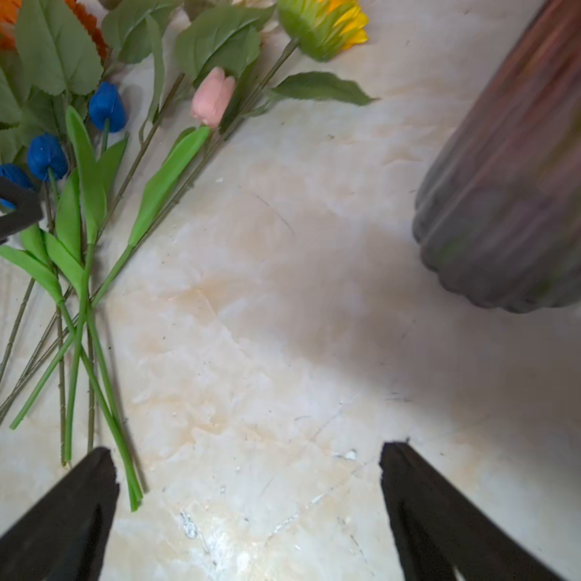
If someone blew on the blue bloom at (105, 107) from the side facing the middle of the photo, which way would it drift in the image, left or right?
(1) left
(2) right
1
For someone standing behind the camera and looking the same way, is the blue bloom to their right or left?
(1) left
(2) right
1
